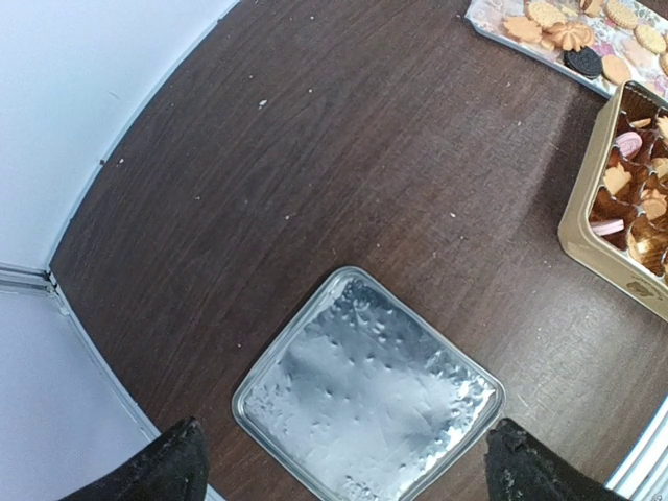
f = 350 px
Prompt: Pick the one farther from the gripper's fingertips: the round tan cookie at (616,70) or the gold tin at (631,103)?
Response: the round tan cookie

Prompt: To be horizontally centred in the wrist-camera photo, does the black cookie at (586,62) need to move right or left?
Response: left

Prompt: What horizontal direction, left or right, takes the round tan cookie at (616,70) to the silver tray at (360,399) in this picture?
Response: left

Prompt: If the robot picked up the silver tray at (360,399) and carried it over to the black cookie at (586,62), would it move up or down in the image?
Response: up

